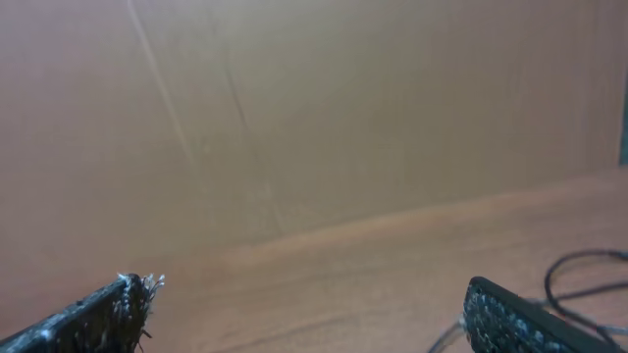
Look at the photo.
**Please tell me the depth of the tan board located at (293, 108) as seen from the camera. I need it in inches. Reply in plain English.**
Close to 23.7 inches.

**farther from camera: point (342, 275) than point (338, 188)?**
Nope

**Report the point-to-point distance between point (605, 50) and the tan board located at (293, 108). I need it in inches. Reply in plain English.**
Somewhere around 21.3 inches.

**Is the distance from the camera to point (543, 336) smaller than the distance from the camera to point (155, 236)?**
Yep

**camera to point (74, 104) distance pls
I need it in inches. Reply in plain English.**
24.8 inches, roughly.

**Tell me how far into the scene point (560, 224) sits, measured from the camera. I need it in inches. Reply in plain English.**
The depth is 19.0 inches.

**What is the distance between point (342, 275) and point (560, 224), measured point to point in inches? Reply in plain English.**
13.5 inches

